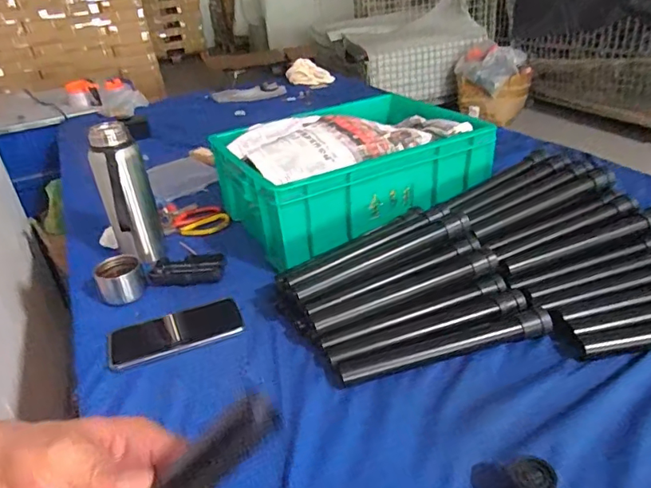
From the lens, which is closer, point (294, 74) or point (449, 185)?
point (449, 185)

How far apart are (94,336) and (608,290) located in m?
0.653

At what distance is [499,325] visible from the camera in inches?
22.21

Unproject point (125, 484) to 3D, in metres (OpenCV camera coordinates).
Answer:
(-0.101, 0.122, 0.251)

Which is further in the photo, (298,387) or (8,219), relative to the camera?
(8,219)

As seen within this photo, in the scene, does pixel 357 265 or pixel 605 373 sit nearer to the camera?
pixel 605 373

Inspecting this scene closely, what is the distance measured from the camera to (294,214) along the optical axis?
685 millimetres

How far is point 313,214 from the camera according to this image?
0.701m

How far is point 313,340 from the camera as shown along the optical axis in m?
0.591

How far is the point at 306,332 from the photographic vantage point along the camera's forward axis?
59.7cm

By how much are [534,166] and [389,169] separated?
0.241m

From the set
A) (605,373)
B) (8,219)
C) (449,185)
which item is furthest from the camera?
(8,219)

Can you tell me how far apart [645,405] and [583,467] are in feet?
0.341

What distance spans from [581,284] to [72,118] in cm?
169.5

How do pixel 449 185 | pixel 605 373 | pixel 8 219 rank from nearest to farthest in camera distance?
1. pixel 605 373
2. pixel 449 185
3. pixel 8 219

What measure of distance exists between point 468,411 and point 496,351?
0.324 feet

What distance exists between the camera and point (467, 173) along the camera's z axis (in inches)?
32.08

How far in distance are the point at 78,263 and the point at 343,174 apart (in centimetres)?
46.4

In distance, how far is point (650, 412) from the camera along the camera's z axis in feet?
1.537

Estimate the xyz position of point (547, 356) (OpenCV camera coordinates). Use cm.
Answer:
(24.3, 12.2, 54.1)

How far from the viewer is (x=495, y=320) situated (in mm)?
571

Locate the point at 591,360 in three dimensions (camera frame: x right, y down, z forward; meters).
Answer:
(0.283, 0.123, 0.526)

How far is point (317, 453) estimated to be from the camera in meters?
0.456
